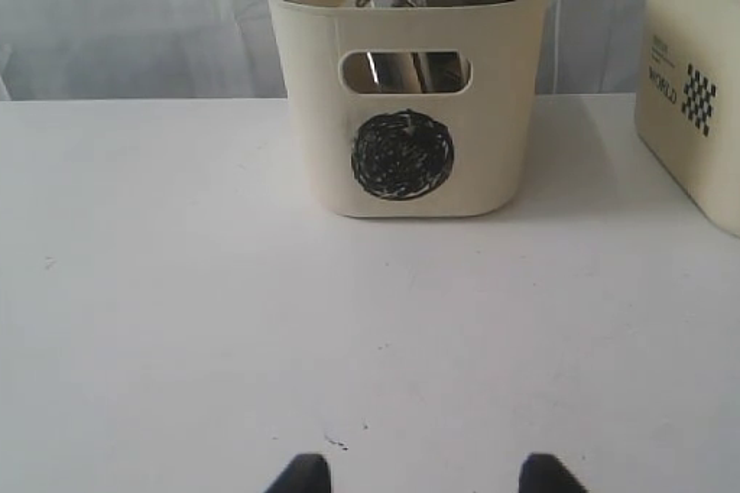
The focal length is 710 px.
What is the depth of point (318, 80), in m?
0.43
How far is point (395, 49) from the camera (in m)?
0.41
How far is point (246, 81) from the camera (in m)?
0.75
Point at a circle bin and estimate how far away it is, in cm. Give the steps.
Location: (406, 152)
Edges: (291, 108), (531, 108)
Span in pixels = 531 - 291 = 240 px
Physical span: about 15.5 cm
Depth = focal length * physical span / span in pixels = 710 * 15.5 / 240 = 45.9 cm
